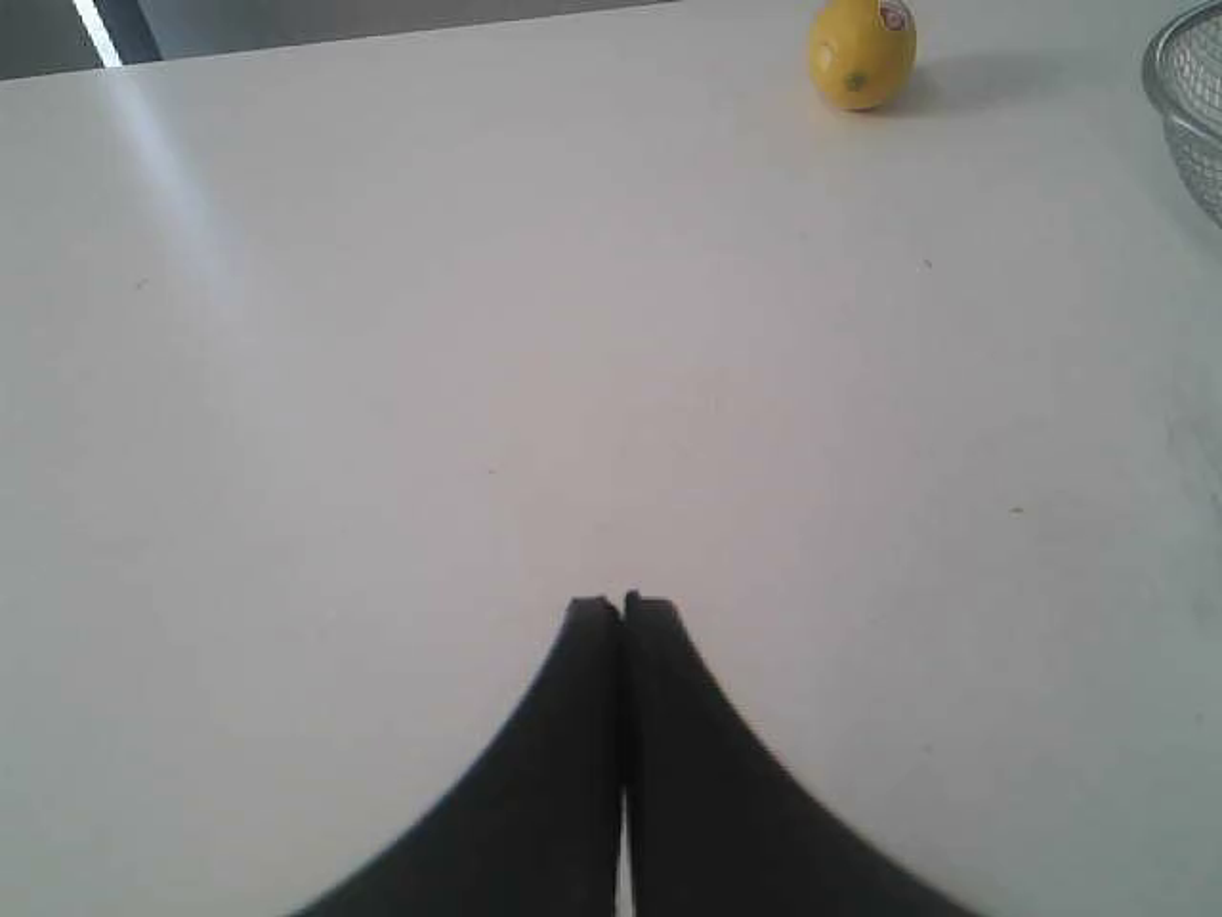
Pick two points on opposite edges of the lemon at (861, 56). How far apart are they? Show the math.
Real size ≈ 5.3 cm
Endpoints: (808, 56), (915, 56)
Size in pixels = 915 - 808 = 107 px
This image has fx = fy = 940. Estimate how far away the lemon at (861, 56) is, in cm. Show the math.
Depth = focal length × real size / size in pixels = 940 × 5.3 / 107 = 46.6 cm
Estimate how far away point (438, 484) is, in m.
0.330
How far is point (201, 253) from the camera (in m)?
0.479
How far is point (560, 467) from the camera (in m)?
0.331
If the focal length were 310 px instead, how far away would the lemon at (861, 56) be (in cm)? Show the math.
Depth = focal length × real size / size in pixels = 310 × 5.3 / 107 = 15.4 cm
